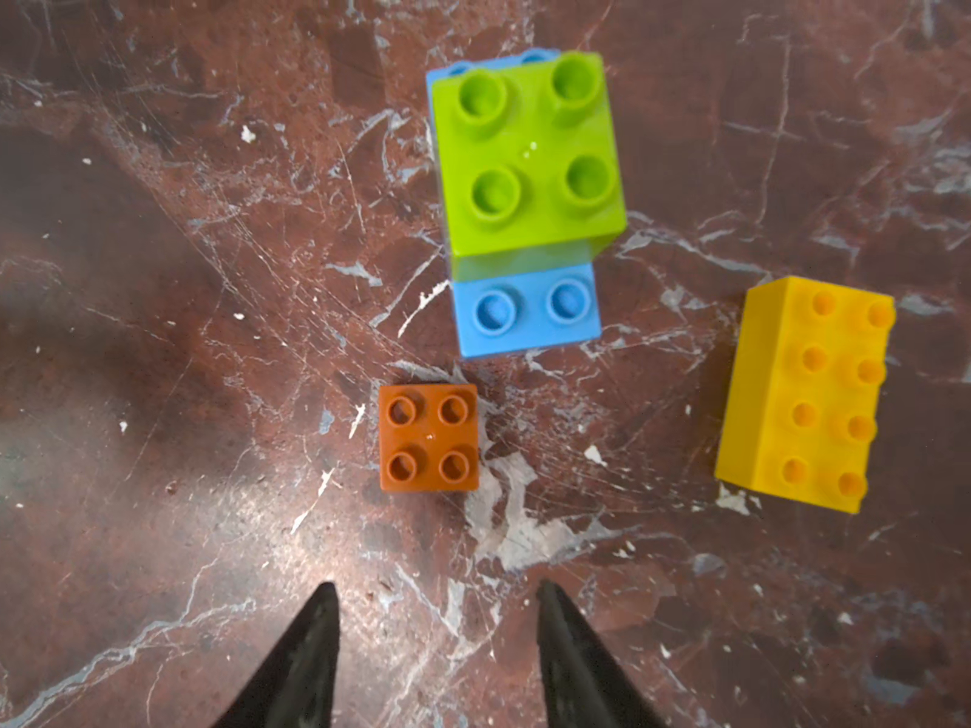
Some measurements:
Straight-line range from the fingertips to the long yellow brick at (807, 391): 4.9 in.
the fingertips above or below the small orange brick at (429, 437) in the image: Below.
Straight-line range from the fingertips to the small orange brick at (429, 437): 1.8 in.
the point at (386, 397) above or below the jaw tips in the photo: Above.
